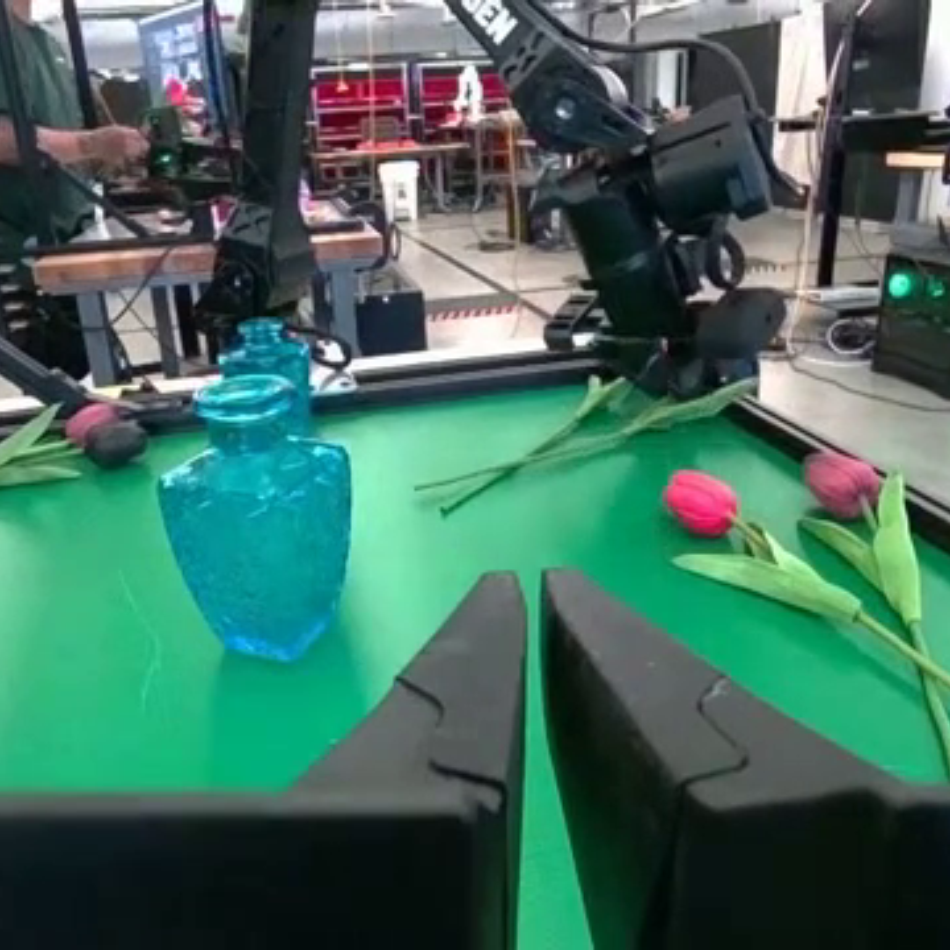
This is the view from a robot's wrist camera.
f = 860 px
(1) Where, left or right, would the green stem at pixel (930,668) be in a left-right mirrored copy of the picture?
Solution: Left
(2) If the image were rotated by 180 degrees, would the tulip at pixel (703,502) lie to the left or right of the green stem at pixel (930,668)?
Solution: Right
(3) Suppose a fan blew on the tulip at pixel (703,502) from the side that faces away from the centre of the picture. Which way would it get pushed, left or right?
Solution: Left
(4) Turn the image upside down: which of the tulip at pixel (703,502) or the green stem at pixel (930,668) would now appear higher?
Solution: The green stem
